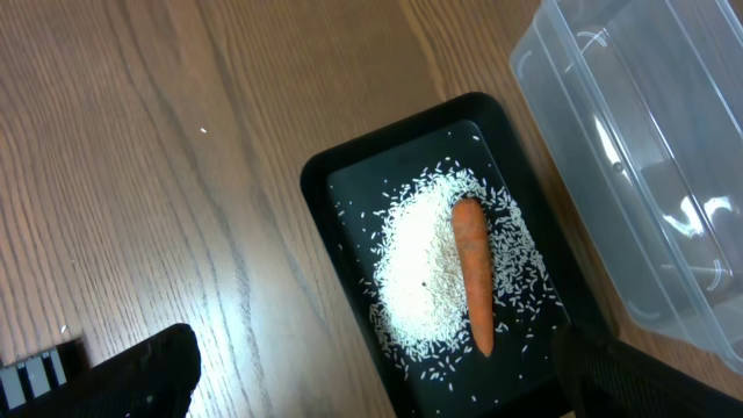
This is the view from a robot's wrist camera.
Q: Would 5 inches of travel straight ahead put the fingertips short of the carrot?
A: yes
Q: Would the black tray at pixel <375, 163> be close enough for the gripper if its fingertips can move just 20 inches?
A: yes
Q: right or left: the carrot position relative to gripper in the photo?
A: right
